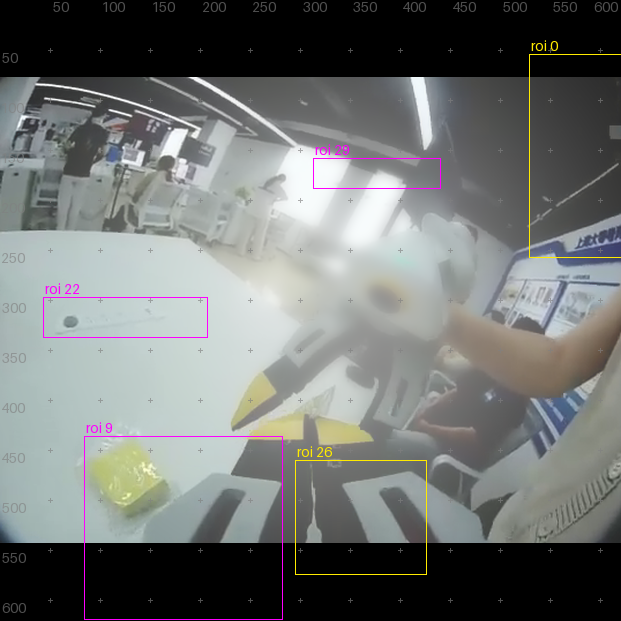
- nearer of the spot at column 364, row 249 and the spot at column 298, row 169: the spot at column 364, row 249
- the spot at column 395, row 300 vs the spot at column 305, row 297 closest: the spot at column 395, row 300
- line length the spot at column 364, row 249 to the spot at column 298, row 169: 592cm
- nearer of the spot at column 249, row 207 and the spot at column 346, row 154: the spot at column 249, row 207
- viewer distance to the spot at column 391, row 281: 13cm
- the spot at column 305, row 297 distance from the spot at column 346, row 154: 352cm
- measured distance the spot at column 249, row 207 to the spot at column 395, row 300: 412cm
